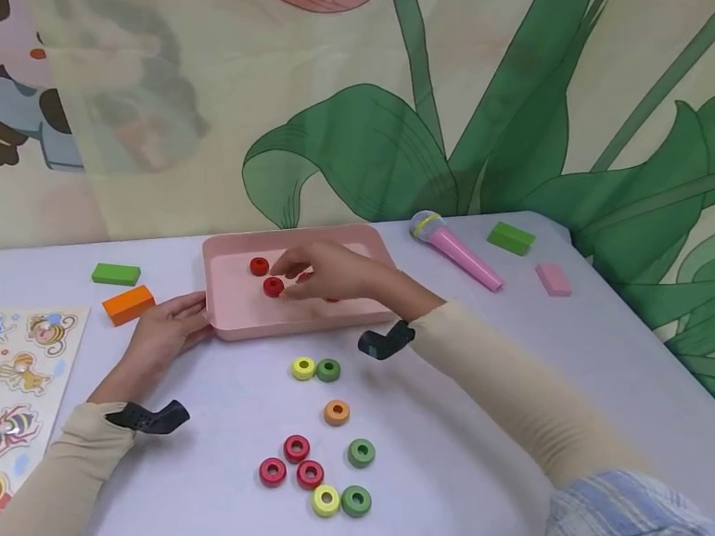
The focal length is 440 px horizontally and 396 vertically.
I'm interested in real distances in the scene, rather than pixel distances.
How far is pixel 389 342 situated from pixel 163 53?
42.5cm

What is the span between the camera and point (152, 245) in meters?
0.659

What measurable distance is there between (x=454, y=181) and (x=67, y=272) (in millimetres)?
611

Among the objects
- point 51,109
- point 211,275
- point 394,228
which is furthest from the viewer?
point 394,228

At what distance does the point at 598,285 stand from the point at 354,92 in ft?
1.588

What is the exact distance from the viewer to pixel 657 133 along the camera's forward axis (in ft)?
2.258

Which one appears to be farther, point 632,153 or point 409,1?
point 632,153

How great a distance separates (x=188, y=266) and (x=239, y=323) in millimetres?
153

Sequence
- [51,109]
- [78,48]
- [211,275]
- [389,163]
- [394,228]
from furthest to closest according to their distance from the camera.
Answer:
1. [394,228]
2. [389,163]
3. [211,275]
4. [51,109]
5. [78,48]

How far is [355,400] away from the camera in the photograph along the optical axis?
52.5 centimetres

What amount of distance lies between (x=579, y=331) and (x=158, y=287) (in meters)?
0.589

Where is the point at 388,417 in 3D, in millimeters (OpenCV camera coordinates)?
(34, 192, 516)

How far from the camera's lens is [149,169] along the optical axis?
55.8 cm

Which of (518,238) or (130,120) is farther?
(518,238)

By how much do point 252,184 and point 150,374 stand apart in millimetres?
336

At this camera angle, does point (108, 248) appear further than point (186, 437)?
Yes

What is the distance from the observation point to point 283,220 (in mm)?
697

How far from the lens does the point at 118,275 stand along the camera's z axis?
57.0 centimetres

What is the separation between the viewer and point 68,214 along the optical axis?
579 mm

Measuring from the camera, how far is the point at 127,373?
1.339 ft

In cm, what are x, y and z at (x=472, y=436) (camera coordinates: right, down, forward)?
(12.7, 21.2, 52.2)

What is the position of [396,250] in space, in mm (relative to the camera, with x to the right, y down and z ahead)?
(61, -31, 723)

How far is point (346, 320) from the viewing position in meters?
0.610
